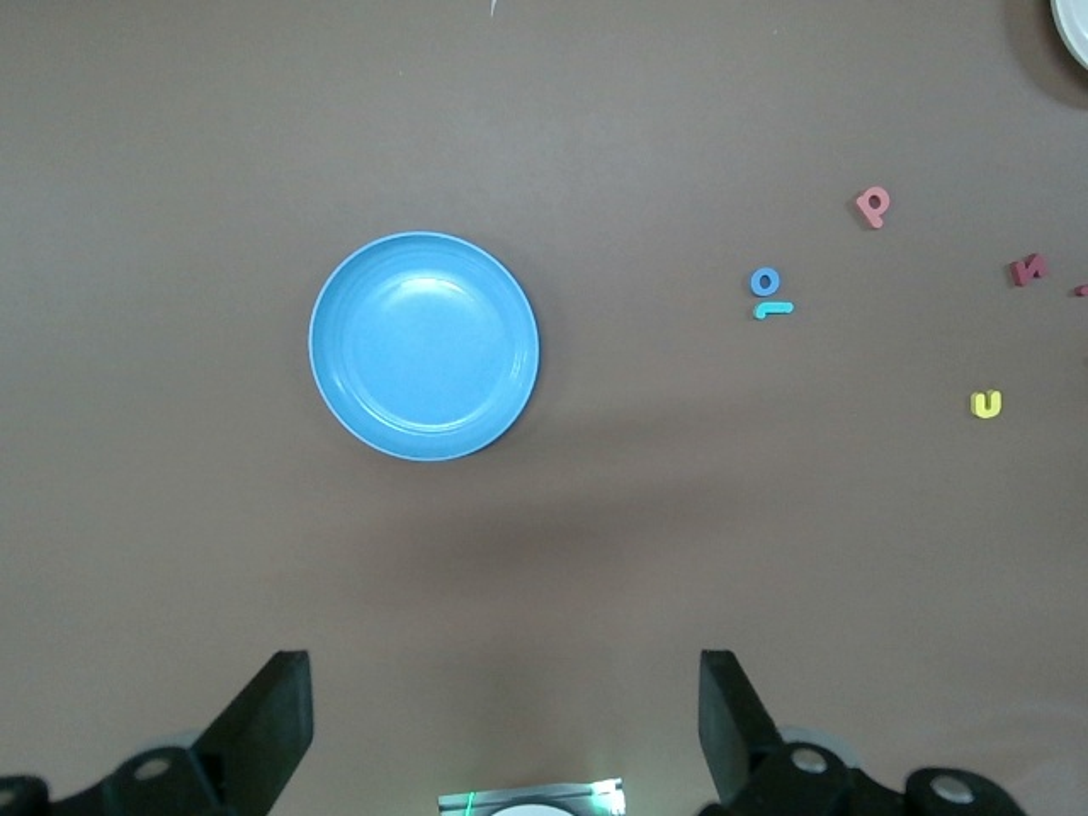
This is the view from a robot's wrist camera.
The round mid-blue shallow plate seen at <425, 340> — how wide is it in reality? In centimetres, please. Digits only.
19.6

